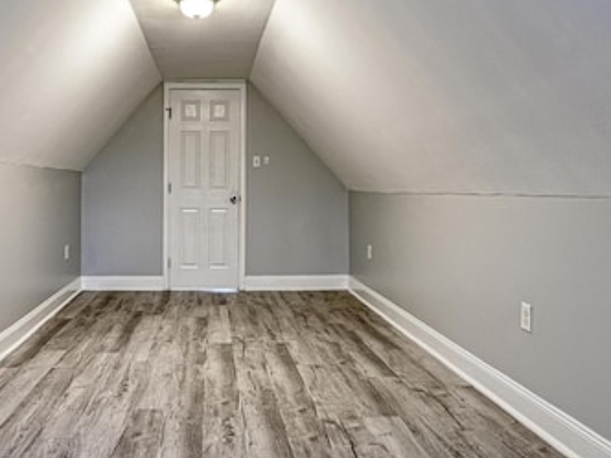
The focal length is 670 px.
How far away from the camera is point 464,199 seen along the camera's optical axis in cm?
366

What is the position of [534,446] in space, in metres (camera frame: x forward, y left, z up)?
(2.69, -0.83, -0.79)

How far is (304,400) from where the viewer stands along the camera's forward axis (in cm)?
312

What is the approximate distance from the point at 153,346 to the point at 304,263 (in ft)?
8.20

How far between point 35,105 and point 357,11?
180 cm

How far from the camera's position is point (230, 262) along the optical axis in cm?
620

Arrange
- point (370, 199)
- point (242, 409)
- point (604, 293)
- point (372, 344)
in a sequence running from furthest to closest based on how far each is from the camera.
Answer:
1. point (370, 199)
2. point (372, 344)
3. point (242, 409)
4. point (604, 293)

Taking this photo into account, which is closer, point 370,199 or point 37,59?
point 37,59

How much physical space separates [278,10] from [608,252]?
213 cm

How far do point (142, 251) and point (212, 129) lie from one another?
1.30 metres

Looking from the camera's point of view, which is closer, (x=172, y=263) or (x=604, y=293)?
(x=604, y=293)

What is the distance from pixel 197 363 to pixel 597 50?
2565mm

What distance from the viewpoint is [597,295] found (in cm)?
250

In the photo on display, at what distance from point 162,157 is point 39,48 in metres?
3.08

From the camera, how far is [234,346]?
4093 millimetres

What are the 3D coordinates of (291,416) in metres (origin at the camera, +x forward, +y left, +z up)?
(2.89, 0.07, -0.78)

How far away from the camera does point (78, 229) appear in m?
5.80

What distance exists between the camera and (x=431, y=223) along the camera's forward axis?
4201 mm

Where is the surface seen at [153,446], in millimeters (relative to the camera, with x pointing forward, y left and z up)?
(2491, 569, -804)

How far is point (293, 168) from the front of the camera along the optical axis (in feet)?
20.4

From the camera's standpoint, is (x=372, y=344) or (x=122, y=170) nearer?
(x=372, y=344)

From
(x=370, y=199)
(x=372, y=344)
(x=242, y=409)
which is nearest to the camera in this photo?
(x=242, y=409)

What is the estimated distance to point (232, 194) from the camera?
614 centimetres
